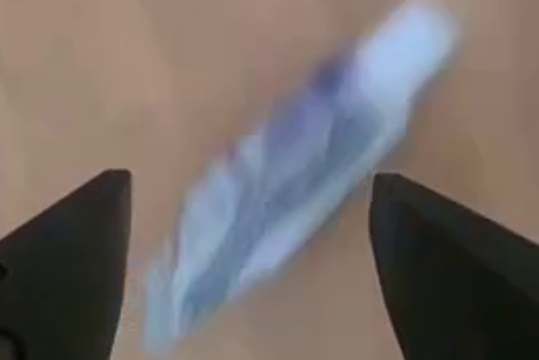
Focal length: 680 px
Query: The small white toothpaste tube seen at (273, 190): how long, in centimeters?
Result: 11.2
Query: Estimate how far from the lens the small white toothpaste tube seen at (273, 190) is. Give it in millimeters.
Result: 159
